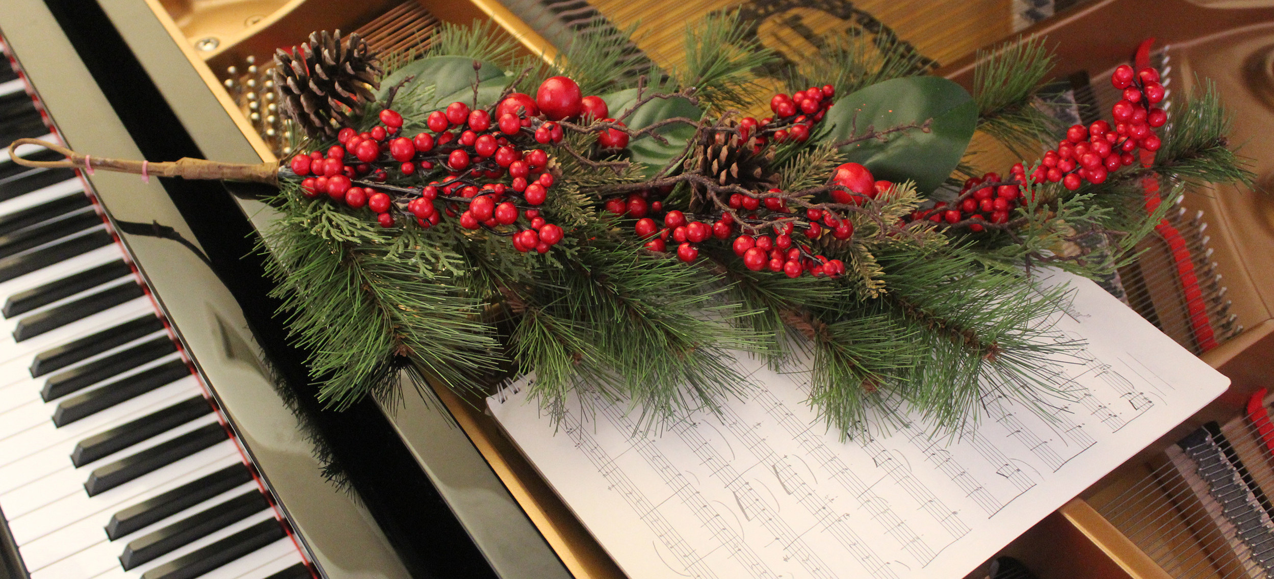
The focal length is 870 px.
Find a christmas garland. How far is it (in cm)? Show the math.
Pixel: (705, 220)
Opposite edges: (277, 220), (1249, 176)
Apparent span = √((1249 - 277)² + (220 - 176)²) = 973 px
Physical span ≈ 54.2 cm
Distance from the camera = focal length × physical span / apparent span = 870 × 54.2 / 973 = 48.5 cm
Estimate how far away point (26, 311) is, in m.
0.61
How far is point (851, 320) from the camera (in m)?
0.50
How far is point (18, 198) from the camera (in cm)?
65.0
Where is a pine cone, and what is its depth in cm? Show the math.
Pixel: (326, 80)
Opposite edges: (284, 112), (369, 49)
Apparent span = √((369 - 284)² + (112 - 49)²) = 106 px
Physical span ≈ 5.7 cm
Distance from the camera = focal length × physical span / apparent span = 870 × 5.7 / 106 = 46.8 cm
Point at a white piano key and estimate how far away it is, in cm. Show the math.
Pixel: (96, 533)
Opposite edges: (22, 556), (256, 490)
Apparent span = √((256 - 22)² + (556 - 490)²) = 243 px
Physical span ≈ 15.4 cm
Distance from the camera = focal length × physical span / apparent span = 870 × 15.4 / 243 = 55.1 cm
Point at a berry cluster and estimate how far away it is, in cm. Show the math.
Pixel: (461, 163)
Opposite edges: (301, 183), (624, 142)
Apparent span = √((624 - 301)² + (183 - 142)²) = 326 px
Physical span ≈ 16.8 cm
Distance from the camera = focal length × physical span / apparent span = 870 × 16.8 / 326 = 44.8 cm
